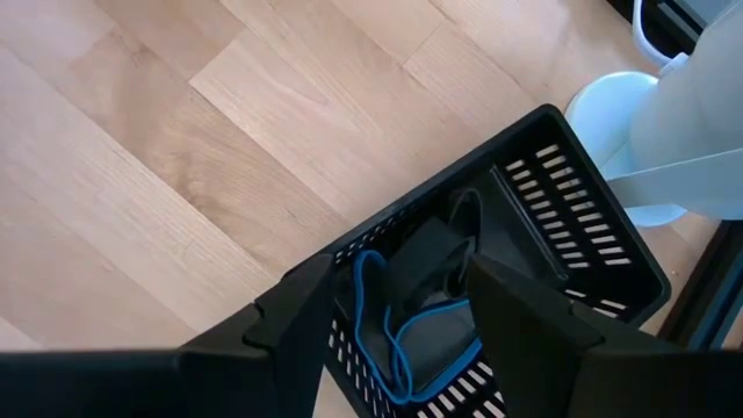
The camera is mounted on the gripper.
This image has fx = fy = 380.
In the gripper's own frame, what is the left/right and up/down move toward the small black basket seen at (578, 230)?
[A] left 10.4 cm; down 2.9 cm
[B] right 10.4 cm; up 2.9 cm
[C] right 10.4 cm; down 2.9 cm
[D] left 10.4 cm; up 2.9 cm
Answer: [C] right 10.4 cm; down 2.9 cm
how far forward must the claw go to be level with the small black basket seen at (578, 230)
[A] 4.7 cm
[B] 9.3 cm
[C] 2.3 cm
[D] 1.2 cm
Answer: [B] 9.3 cm
